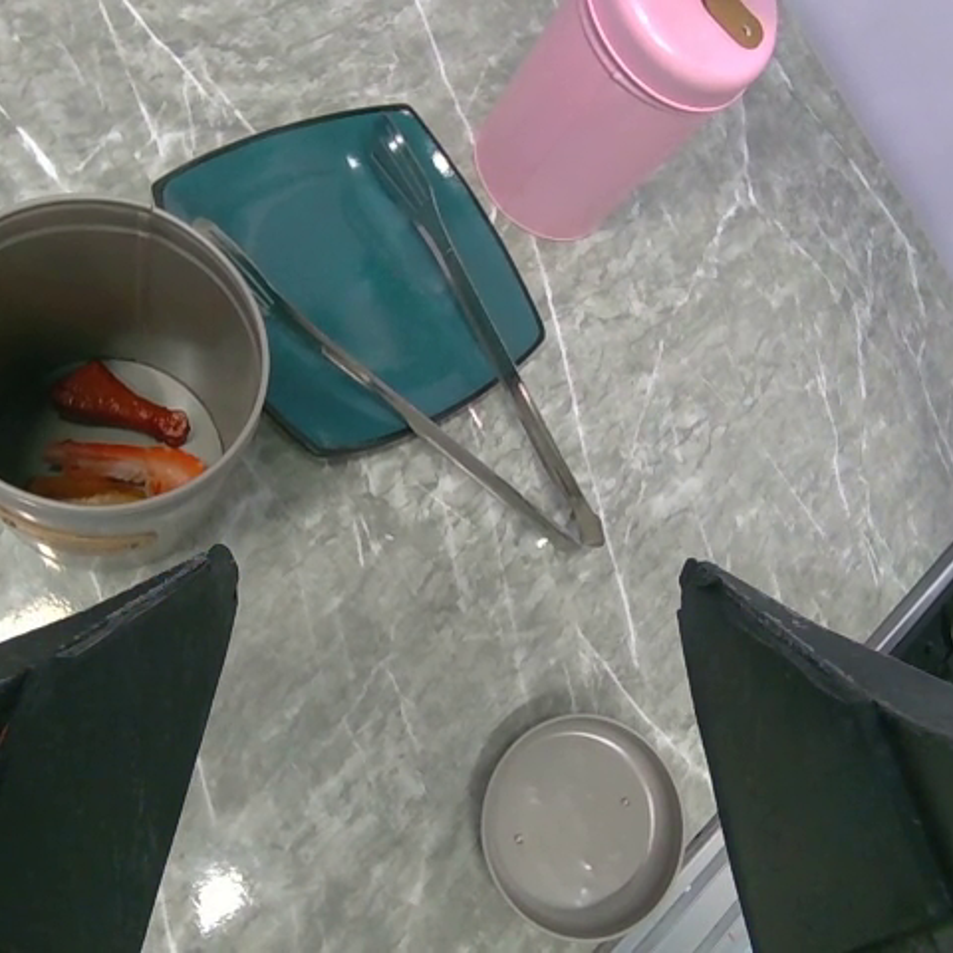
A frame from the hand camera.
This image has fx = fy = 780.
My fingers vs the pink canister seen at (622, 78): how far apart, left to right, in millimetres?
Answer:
71 mm right
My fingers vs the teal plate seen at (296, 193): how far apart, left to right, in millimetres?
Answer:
104 mm left
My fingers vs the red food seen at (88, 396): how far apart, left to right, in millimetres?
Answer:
180 mm left
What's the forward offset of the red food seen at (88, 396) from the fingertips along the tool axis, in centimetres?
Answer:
17.4 cm
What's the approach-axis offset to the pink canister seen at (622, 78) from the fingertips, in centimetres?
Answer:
32.8 cm
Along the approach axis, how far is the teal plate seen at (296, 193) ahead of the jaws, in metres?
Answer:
0.318 m
